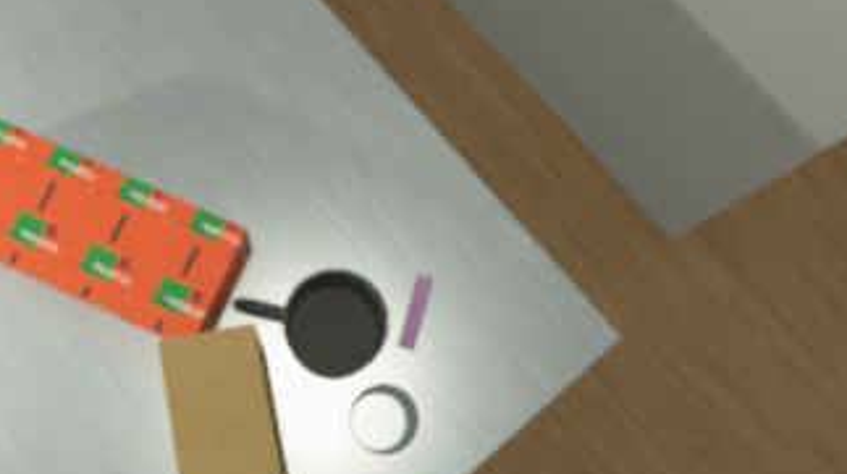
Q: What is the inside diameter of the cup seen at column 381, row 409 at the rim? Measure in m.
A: 0.05
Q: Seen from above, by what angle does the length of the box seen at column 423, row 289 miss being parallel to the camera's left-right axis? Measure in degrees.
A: 74
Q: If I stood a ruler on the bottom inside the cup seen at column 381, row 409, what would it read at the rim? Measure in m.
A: 0.07
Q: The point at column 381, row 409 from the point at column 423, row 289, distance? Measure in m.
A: 0.10
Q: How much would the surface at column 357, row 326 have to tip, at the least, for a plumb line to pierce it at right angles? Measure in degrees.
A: 1
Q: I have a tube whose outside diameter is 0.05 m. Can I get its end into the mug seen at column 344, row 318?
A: Yes.
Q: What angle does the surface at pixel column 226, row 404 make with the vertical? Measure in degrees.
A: 90
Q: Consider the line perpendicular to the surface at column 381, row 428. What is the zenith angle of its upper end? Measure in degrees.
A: 1
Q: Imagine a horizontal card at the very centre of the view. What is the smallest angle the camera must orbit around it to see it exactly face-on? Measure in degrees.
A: 12
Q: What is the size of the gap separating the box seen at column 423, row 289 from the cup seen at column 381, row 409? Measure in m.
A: 0.04
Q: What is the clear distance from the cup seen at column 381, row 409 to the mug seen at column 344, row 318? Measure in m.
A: 0.01
